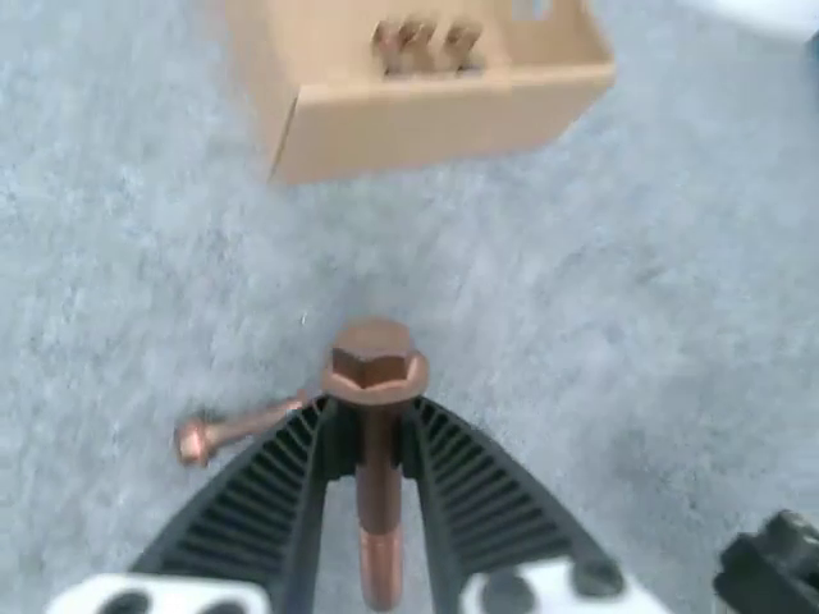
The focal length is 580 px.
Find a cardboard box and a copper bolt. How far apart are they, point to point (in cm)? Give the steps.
Cardboard box: at (337, 118), depth ~ 25.0 cm
Copper bolt: at (376, 371), depth ~ 10.9 cm
Gap in the image plane ~ 9.7 cm
Depth gap = 25.0 - 10.9 = 14.1 cm
Distance = sqrt(gap in the image plane**2 + depth gap**2) = sqrt(9.7**2 + 14.1**2) = 17.1 cm
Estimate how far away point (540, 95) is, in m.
0.30
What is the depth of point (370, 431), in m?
0.12
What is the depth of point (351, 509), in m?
0.25
